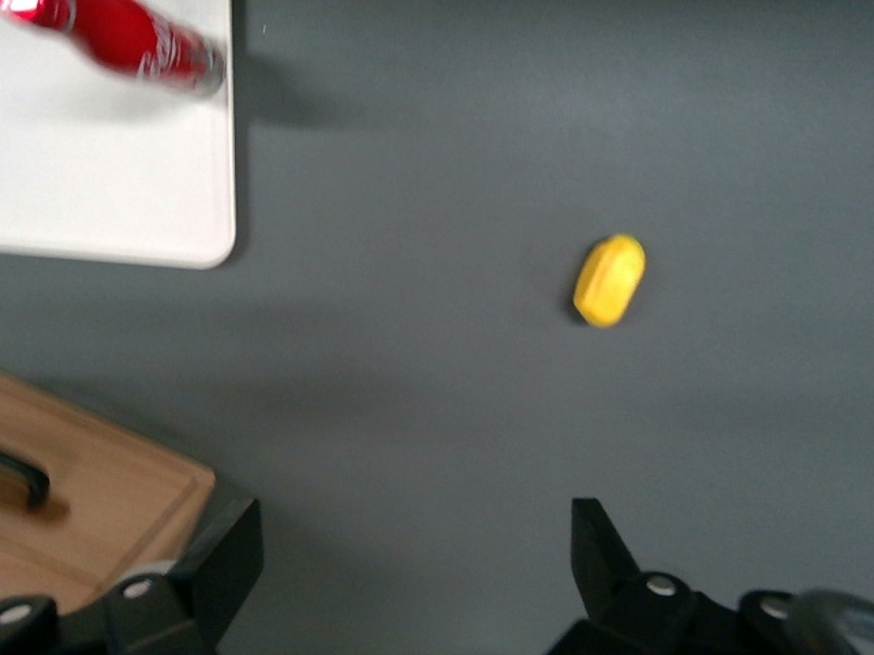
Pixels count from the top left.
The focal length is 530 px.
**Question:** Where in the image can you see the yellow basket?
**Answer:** Not found

**Question:** At which pixel can you see the bottle, and how far away, in mm?
**Answer:** 123,37, 320 millimeters

